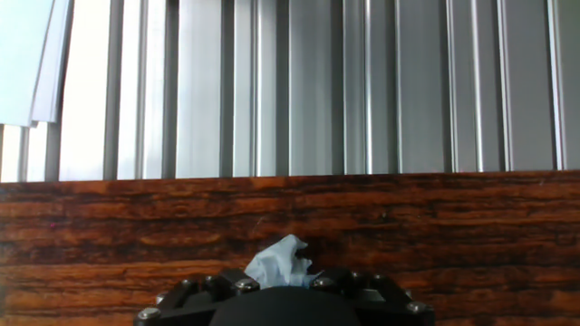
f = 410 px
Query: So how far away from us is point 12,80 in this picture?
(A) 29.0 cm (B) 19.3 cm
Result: (A) 29.0 cm
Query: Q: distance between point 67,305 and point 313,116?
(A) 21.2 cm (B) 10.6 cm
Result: (A) 21.2 cm
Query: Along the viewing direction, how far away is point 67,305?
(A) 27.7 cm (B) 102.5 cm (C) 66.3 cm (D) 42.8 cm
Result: (A) 27.7 cm
